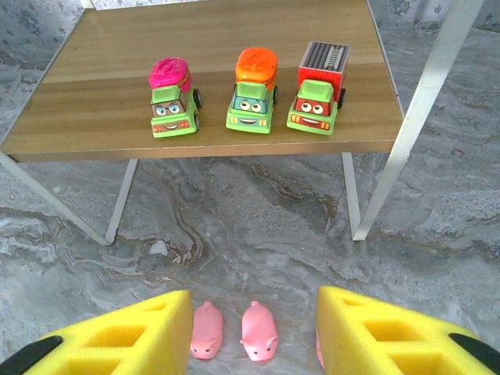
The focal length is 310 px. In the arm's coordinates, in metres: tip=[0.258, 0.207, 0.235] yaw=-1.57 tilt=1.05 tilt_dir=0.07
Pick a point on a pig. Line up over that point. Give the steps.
Pig: pixel (259, 333)
Where the gripper would land: (287, 363)
Error right in the image ≈ -0.021 m
Error up in the image ≈ 0.020 m
Image right, in the arm's axes = (cos(yaw), sin(yaw)) = (cos(-1.57), sin(-1.57)) = (0.001, -1.000)
Image up, in the arm's axes = (-sin(yaw), cos(yaw)) = (1.000, 0.001)
Move = error right × image right + error up × image up = -0.021 × (0.001, -1.000) + 0.020 × (1.000, 0.001) = (0.020, 0.021) m
Goal = tip + move = (0.258, 0.207) + (0.020, 0.021) = (0.278, 0.228) m
Distance to move = √(0.020² + 0.021²) = 0.029 m
Lined up already (within 0.02 m)? 0.029 ≥ 0.02, so no
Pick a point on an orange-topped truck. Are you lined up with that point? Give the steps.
Orange-topped truck: pixel (254, 99)
Where the gripper would land: (287, 363)
Error right in the image ≈ -0.001 m
Error up in the image ≈ 0.126 m
Image right, in the arm's axes = (cos(yaw), sin(yaw)) = (cos(-1.57), sin(-1.57)) = (0.001, -1.000)
Image up, in the arm's axes = (-sin(yaw), cos(yaw)) = (1.000, 0.001)
Move = error right × image right + error up × image up = -0.001 × (0.001, -1.000) + 0.126 × (1.000, 0.001) = (0.126, 0.001) m
Goal = tip + move = (0.258, 0.207) + (0.126, 0.001) = (0.384, 0.208) m
Distance to move = √(0.126² + 0.001²) = 0.126 m
Lined up (within 0.02 m)? 0.126 ≥ 0.02, so no
